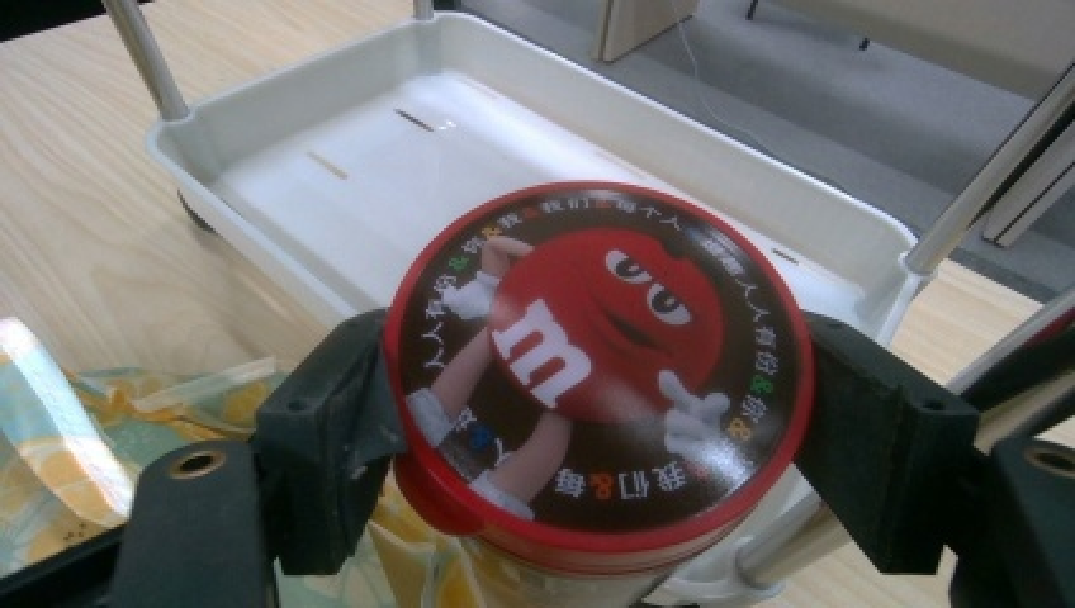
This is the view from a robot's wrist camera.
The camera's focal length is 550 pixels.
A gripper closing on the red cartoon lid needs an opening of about 0.06 m.
